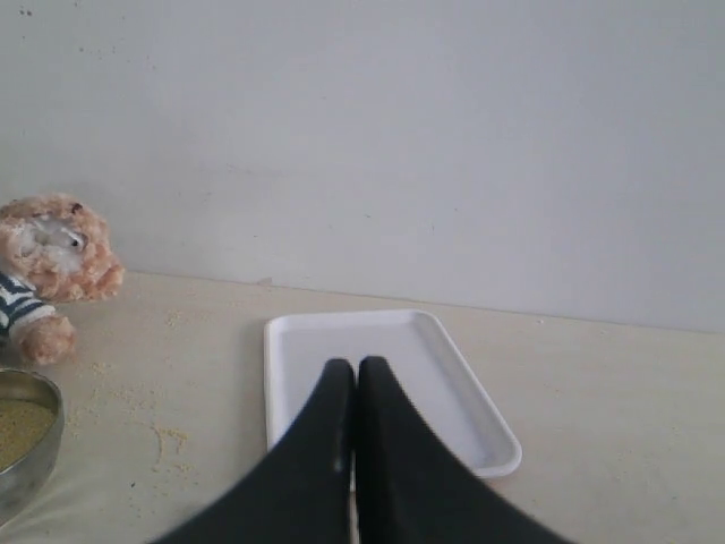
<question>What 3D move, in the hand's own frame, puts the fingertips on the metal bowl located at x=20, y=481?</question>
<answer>7.9 inches to the left, then 6.9 inches down, then 6.6 inches forward</answer>
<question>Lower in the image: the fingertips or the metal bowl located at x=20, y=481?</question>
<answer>the metal bowl located at x=20, y=481</answer>
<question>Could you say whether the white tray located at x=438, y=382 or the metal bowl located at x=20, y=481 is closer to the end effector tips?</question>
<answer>metal bowl</answer>
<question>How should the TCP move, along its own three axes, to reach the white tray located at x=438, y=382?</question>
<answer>3.2 inches to the right, then 9.4 inches down, then 14.2 inches forward</answer>
